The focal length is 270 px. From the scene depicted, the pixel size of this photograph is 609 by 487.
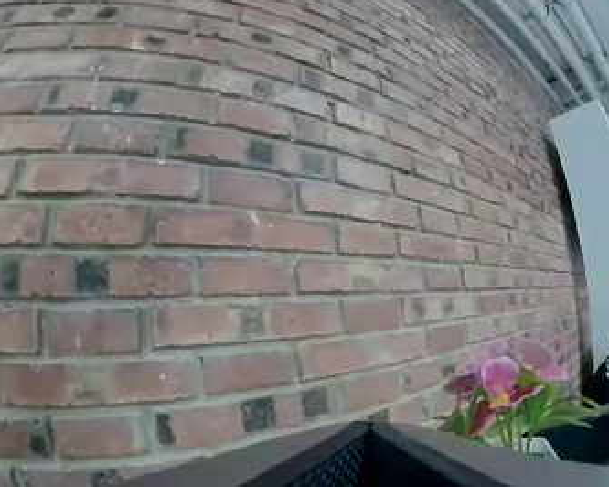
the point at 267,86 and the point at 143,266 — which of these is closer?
the point at 143,266

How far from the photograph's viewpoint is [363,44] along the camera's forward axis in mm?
567

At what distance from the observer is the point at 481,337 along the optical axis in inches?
19.39

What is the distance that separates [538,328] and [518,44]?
6.373 ft

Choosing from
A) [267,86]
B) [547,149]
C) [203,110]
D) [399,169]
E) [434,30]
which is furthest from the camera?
[547,149]

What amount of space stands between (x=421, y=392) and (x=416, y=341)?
0.093 meters

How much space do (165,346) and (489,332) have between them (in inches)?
24.26

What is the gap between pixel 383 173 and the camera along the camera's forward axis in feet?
1.597

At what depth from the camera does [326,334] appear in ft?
1.211

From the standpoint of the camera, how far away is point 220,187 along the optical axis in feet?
1.213

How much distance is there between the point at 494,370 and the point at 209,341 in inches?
11.69

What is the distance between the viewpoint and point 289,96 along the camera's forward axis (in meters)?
0.450

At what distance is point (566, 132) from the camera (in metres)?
0.886

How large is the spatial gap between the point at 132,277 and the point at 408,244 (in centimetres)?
41.6

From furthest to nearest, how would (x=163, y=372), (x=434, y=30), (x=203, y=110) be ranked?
(x=434, y=30), (x=203, y=110), (x=163, y=372)

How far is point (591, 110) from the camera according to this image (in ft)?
2.505

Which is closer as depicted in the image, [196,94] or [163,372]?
[163,372]

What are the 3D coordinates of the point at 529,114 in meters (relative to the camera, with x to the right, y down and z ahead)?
(1.020, -0.673, 1.003)

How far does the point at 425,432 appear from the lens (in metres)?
0.079

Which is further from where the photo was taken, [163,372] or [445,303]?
[445,303]

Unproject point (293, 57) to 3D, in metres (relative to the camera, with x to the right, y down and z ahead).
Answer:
(-0.033, -0.336, 0.475)

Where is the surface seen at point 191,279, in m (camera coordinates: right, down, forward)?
(-0.135, 0.039, 0.329)

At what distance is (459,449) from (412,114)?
0.649 metres
